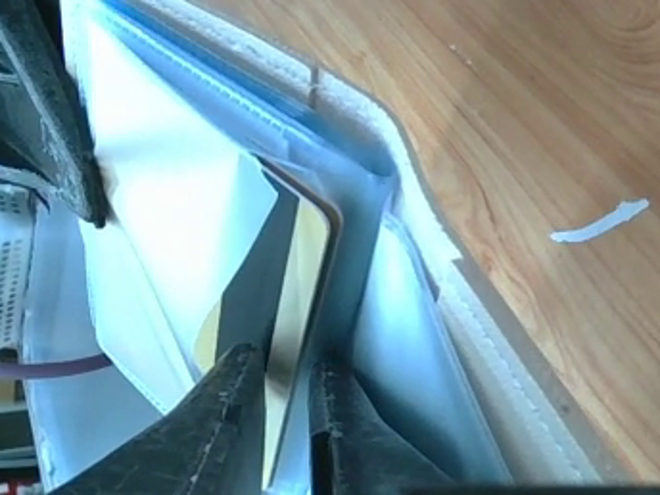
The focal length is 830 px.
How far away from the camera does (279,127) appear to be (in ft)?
0.407

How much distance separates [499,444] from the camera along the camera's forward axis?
102 mm

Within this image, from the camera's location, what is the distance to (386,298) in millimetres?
120

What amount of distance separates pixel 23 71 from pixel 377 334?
0.092 metres

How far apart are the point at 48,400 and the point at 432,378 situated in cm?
80.1

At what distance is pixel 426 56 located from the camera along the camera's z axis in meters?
0.279

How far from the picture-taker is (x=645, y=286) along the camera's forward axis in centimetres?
20.1

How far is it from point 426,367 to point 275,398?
3.7cm

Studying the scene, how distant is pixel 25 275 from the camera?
93.1 cm

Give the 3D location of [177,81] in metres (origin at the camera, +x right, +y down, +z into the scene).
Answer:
(-0.025, -0.027, 0.135)

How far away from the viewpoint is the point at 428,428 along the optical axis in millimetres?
114

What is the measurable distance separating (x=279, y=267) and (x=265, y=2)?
0.922 feet

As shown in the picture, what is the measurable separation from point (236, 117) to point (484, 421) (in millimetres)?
59

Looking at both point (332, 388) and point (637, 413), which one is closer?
point (332, 388)

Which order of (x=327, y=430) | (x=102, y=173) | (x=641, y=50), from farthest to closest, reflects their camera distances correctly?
(x=641, y=50)
(x=102, y=173)
(x=327, y=430)

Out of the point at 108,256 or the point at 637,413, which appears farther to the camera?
the point at 637,413

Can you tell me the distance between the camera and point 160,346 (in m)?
0.171

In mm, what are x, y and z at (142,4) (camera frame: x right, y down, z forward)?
(-32, -41, 140)

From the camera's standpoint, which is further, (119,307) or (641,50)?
(641,50)

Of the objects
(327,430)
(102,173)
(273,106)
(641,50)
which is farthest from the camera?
(641,50)

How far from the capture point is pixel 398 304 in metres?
0.118

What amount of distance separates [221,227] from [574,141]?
12.1 centimetres

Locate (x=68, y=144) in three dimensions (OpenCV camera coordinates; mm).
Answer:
(-51, -20, 159)
